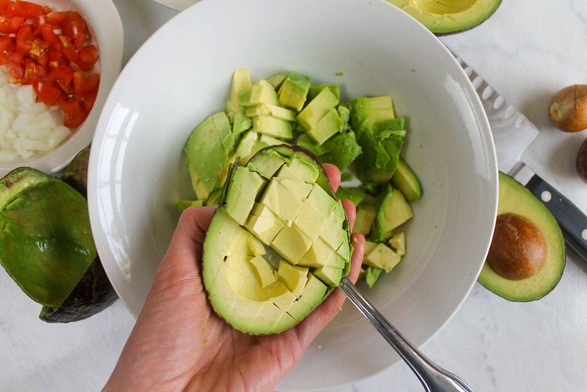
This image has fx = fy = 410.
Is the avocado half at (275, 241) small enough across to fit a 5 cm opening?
no

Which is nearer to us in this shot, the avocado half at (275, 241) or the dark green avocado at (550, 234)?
the avocado half

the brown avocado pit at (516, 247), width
approximately 3.8 cm

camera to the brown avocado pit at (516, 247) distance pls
approximately 26.8 cm

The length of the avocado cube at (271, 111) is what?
approximately 3.1 cm

